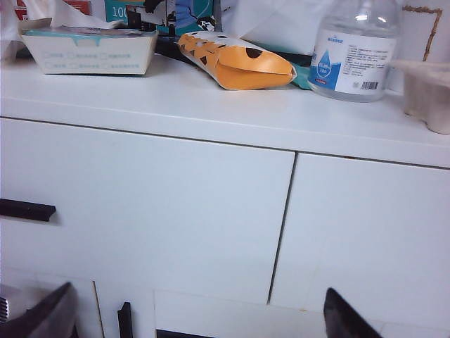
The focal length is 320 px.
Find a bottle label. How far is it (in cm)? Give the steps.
Pixel: (349, 63)
Opposite edges: (312, 56), (387, 68)
Apparent size = sqrt((387 - 312)**2 + (68 - 56)**2) = 76 px
Real size ~ 7.5 cm
Distance from the camera = focal length * real size / apparent size = 320 * 7.5 / 76 = 31.6 cm
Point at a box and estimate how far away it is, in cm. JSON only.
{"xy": [61, 49], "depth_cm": 32.2}
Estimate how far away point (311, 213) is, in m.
0.287
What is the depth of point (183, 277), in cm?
34.4
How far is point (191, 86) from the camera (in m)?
0.338
